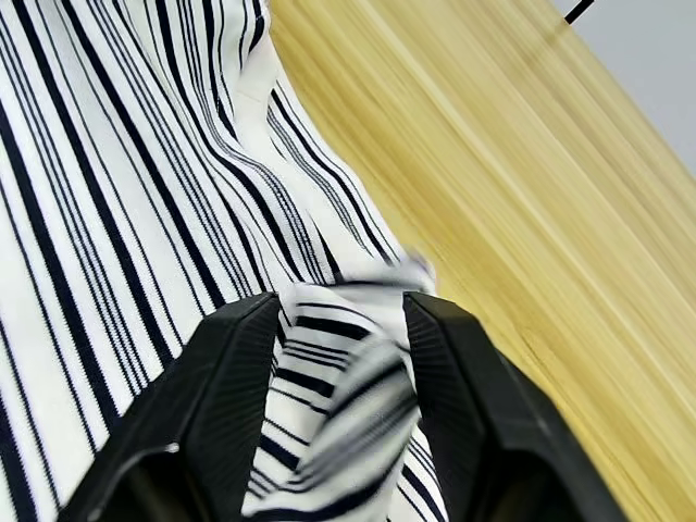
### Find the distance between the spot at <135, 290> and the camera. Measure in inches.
4.5

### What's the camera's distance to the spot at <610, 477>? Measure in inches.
7.2

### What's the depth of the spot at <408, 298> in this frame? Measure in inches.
3.7

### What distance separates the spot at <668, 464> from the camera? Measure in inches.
8.5

